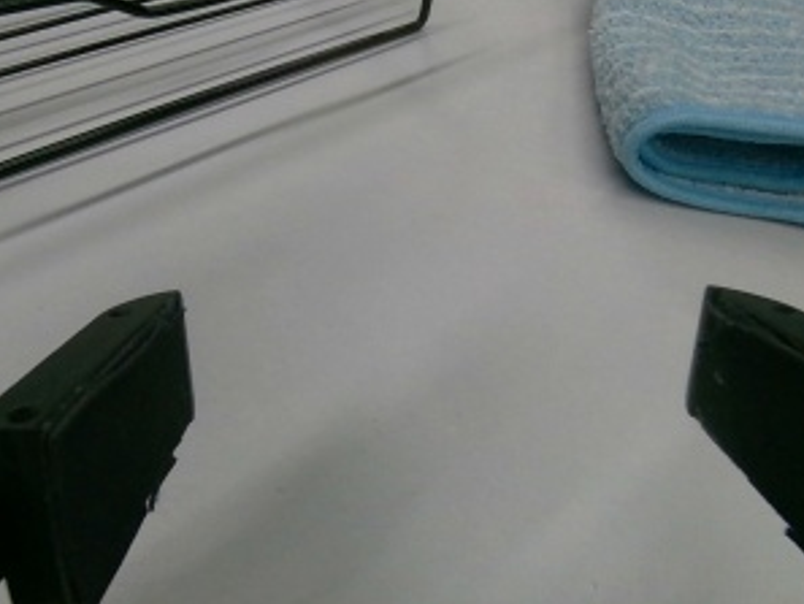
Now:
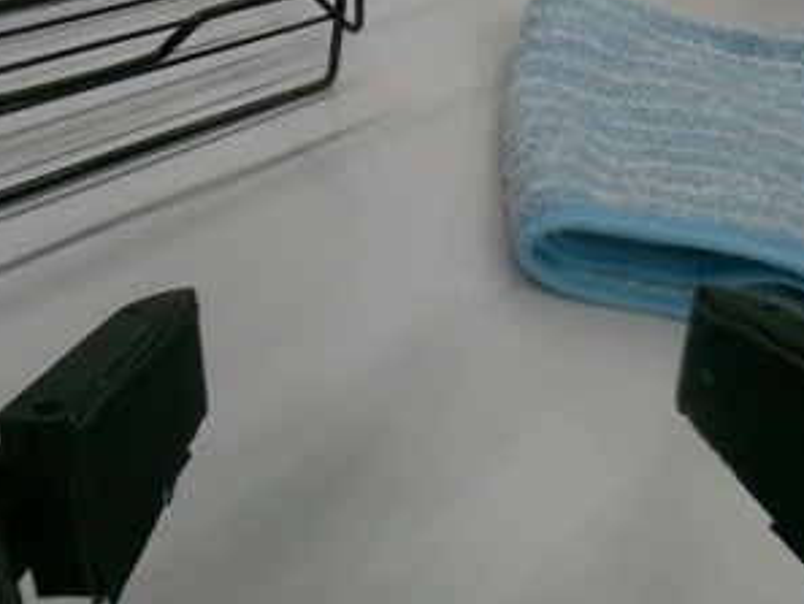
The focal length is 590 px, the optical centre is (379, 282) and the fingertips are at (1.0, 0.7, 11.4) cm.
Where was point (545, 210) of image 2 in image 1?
[651, 112]
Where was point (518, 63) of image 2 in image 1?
[600, 0]
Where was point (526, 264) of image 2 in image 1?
[630, 169]
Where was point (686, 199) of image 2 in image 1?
[785, 101]
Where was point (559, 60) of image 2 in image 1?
out of view
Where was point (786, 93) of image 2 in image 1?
out of view
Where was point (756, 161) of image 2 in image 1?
out of view
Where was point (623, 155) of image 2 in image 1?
[714, 72]
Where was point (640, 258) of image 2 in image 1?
[738, 165]
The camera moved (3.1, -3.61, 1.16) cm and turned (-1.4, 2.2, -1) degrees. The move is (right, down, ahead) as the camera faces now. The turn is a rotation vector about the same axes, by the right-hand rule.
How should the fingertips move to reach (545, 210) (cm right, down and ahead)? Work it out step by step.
In image 1: (651, 112)
Lens distortion: small
Without the rotation = (651, 112) rotated by (1.4, -2.2, 1) degrees = (629, 104)
Shift in y = 104 - 210 = -106 px
Pixels from centre = 104 - 282 = -178 px
Depth = (focal length * move down - pixels from centre * move ahead) / shift = (590 * (-3.61) - (-178) * 1.16) / (-106) = (-2129.9 - (-206.48)) / (-106) = -1923.42 / (-106) = 18.1 cm
Right of the camera = (x - centre x) * depth / focal length = (545 - 379) * 18.1 / 590 = 5.1 cm
Down from the camera = (y - centre y) * depth / focal length = (210 - 282) * 18.1 / 590 = -2.2 cm
From the fingertips = (right, down, depth) - fingertips = (5.1, -2.2, 18.1) - (1.0, 0.7, 11.4) = (4.1, -2.9, 6.7) cm
Would the fingertips close on that exact spot? no
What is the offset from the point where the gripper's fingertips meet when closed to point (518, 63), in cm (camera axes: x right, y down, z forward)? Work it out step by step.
In image 1: (600, 0)
Lens distortion: small
Without the rotation = (600, 0) rotated by (1.4, -2.2, 1) degrees = (582, -10)
Shift in y = -10 - 63 = -73 px
Pixels from centre = -10 - 282 = -292 px
Depth = (focal length * move down - pixels from centre * move ahead) / shift = (590 * (-3.61) - (-292) * 1.16) / (-73) = (-2129.9 - (-338.72)) / (-73) = -1791.18 / (-73) = 24.5 cm
Right of the camera = (x - centre x) * depth / focal length = (518 - 379) * 24.5 / 590 = 5.8 cm
Down from the camera = (y - centre y) * depth / focal length = (63 - 282) * 24.5 / 590 = -9.1 cm
From the fingertips = (right, down, depth) - fingertips = (5.8, -9.1, 24.5) - (1.0, 0.7, 11.4) = (4.8, -9.8, 13.1) cm
Would the fingertips close on that exact spot? no
